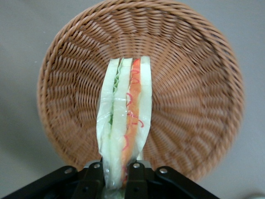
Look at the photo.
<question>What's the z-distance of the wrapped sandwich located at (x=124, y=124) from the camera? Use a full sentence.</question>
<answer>The wrapped sandwich located at (x=124, y=124) lies at roughly 0.139 m from the camera.</answer>
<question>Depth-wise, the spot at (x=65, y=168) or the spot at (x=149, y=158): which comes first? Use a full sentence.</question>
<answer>Comparing how far the spot at (x=65, y=168) and the spot at (x=149, y=158) are from the camera, the nearer is the spot at (x=65, y=168).</answer>
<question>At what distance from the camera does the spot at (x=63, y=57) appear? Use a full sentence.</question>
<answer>The distance between the lens and the spot at (x=63, y=57) is 0.233 m.</answer>
